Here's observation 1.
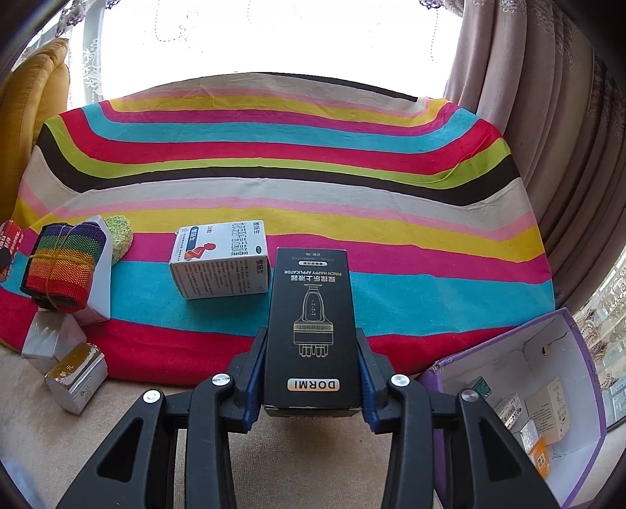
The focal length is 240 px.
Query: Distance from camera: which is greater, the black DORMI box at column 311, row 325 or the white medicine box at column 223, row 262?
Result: The white medicine box.
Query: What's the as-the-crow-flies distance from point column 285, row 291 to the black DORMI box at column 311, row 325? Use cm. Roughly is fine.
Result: Approx. 2 centimeters.
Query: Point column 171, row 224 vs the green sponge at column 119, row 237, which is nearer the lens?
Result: The green sponge at column 119, row 237.
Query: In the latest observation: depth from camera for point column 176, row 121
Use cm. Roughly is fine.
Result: Approx. 39 centimeters.
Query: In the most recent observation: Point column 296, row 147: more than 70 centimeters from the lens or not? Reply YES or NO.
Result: NO.
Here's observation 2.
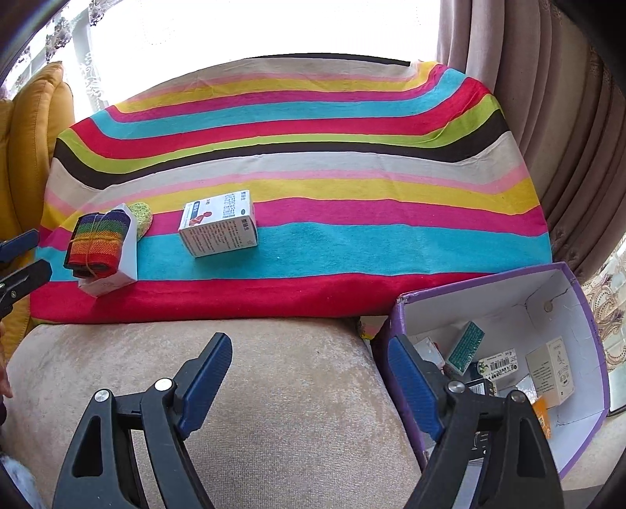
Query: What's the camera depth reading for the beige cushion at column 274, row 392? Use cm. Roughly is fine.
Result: Approx. 12 centimeters.
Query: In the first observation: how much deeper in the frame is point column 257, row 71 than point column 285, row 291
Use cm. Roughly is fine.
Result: Approx. 32 centimeters.
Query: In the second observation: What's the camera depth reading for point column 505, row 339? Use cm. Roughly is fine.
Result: Approx. 25 centimeters.
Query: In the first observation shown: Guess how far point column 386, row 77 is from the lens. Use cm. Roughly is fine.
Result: Approx. 45 centimeters.
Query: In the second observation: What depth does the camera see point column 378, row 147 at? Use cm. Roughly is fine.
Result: Approx. 35 centimeters.
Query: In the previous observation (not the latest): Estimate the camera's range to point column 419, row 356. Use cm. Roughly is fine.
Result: Approx. 15 centimeters.
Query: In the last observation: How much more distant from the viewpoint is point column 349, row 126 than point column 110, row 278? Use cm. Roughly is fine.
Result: Approx. 21 centimeters.
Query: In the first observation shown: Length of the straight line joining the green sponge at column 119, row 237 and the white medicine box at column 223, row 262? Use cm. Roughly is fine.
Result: Approx. 14 centimeters.
